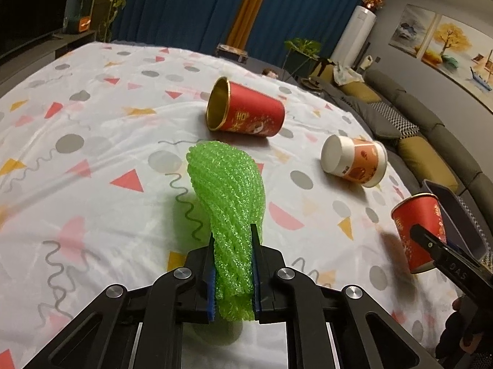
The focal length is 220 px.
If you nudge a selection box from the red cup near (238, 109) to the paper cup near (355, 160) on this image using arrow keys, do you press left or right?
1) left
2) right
2) right
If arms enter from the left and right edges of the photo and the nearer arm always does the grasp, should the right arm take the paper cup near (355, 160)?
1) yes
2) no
1) yes
